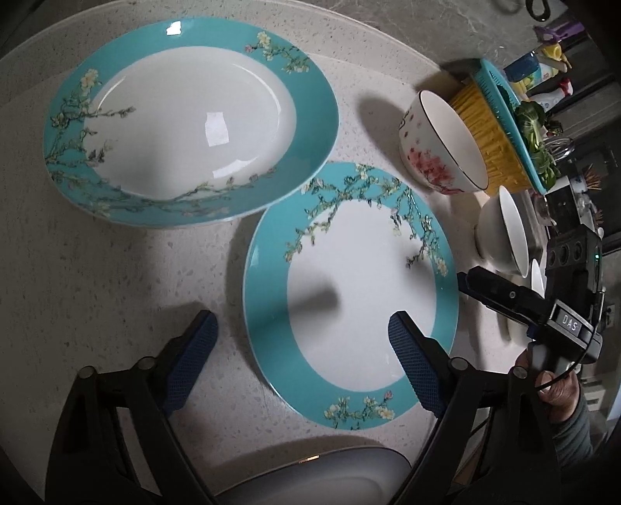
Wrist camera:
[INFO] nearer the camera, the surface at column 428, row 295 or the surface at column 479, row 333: the surface at column 428, row 295
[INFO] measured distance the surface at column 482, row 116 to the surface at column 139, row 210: 17.6 inches
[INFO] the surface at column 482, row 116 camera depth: 10.4 inches
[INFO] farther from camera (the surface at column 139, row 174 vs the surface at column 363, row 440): the surface at column 363, row 440
